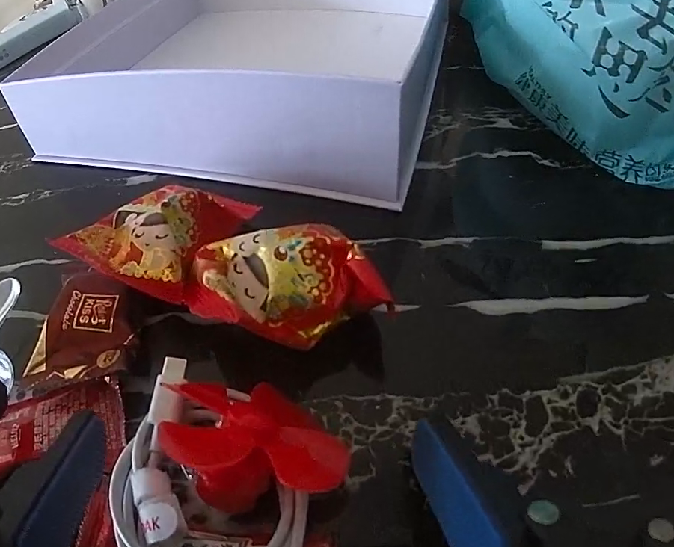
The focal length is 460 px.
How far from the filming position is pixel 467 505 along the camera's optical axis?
81 mm

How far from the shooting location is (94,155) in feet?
0.721

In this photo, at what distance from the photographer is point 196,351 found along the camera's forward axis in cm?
15.3

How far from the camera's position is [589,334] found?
151mm

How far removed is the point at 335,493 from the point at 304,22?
32.3 cm

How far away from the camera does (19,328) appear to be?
0.160m

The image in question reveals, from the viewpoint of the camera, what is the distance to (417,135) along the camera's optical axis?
208 mm

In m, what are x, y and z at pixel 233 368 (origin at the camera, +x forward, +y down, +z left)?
(0.149, 0.032, 0.034)

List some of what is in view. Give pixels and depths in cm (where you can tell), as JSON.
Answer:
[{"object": "blue plastic bag", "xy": [620, 21]}, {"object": "dark chocolate wrapper", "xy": [90, 323], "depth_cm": 14.5}, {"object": "open white box", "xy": [232, 140], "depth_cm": 18.8}, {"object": "red toy fan", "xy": [254, 450], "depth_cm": 10.6}]

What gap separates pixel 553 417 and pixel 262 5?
1.204 ft

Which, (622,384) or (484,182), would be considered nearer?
(622,384)

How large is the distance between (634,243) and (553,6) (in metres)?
0.108

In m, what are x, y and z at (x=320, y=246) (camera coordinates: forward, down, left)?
(0.136, -0.008, 0.005)

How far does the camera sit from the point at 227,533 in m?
0.113

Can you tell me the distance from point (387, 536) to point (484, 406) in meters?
0.050

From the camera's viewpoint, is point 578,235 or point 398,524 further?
point 578,235

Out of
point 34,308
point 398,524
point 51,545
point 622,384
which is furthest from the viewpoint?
point 34,308

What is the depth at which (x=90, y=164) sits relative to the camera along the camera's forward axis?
224 millimetres
